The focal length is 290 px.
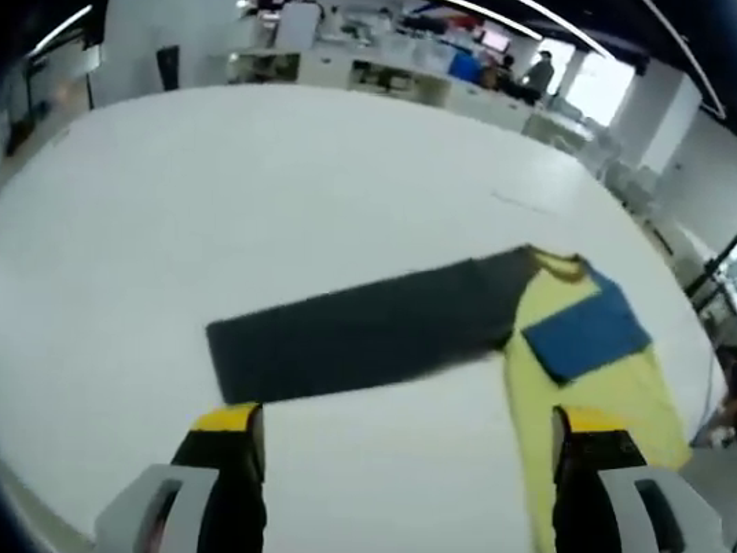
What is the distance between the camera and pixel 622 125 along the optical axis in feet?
8.71

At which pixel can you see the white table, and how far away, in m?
(230, 211), 0.364 m

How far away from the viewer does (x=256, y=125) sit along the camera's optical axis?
570mm

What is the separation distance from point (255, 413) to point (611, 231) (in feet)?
2.89

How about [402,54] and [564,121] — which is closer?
[402,54]

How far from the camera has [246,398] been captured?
0.21m

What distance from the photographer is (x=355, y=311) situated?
0.29 meters

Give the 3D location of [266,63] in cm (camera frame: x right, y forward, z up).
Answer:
(-169.1, 340.2, 322.9)

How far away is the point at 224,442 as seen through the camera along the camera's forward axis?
77 millimetres

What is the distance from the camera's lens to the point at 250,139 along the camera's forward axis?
0.52m

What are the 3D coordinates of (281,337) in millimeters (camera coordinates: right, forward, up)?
(-82, 259, -56)

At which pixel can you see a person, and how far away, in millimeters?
(539, 73), 3102 millimeters

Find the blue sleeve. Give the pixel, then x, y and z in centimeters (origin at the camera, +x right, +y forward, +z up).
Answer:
[585, 333], at (30.0, 32.0, -7.9)

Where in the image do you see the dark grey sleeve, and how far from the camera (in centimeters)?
(354, 333), 27.5 centimeters

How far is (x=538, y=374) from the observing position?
0.27 metres

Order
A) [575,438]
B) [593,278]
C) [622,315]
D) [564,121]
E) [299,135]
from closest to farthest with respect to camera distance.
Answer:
[575,438], [622,315], [593,278], [299,135], [564,121]

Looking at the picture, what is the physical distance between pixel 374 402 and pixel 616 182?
3.96 metres

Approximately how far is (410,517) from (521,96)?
2.93 metres

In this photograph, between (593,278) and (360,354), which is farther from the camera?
(593,278)

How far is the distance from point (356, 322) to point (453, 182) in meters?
0.38

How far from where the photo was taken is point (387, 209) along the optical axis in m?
0.42
